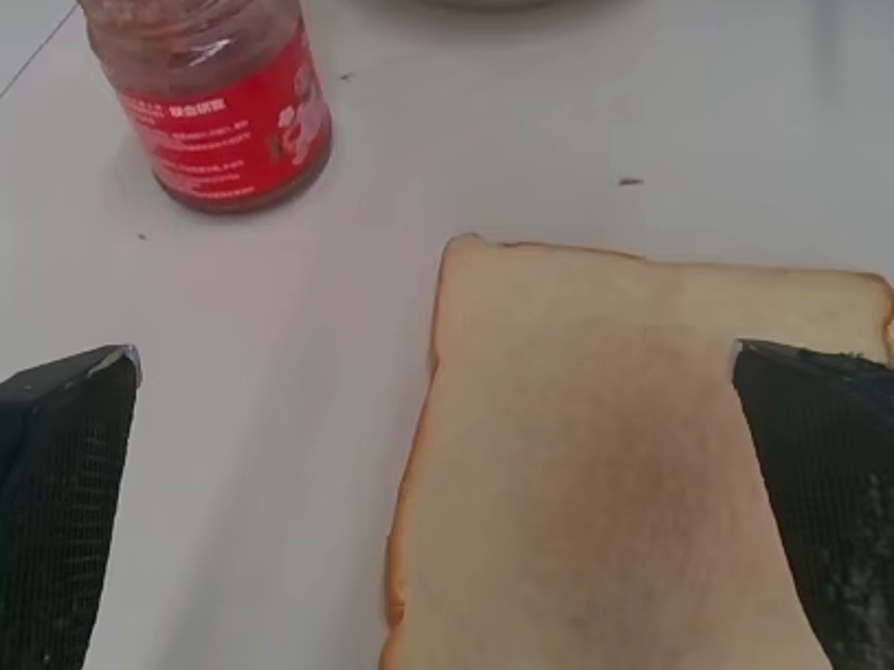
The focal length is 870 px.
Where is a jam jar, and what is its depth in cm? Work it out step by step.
Location: (196, 27)
Edge pixels: (114, 88), (301, 17)
Apparent size = sqrt((301 - 114)^2 + (88 - 17)^2) = 200 px
Physical size: about 5.2 cm
Depth = focal length * physical size / apparent size = 870 * 5.2 / 200 = 22.6 cm
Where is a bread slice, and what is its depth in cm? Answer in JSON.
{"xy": [600, 651], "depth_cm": 16.4}
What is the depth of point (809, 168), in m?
0.235
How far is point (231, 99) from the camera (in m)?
0.222
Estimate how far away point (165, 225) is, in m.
0.263
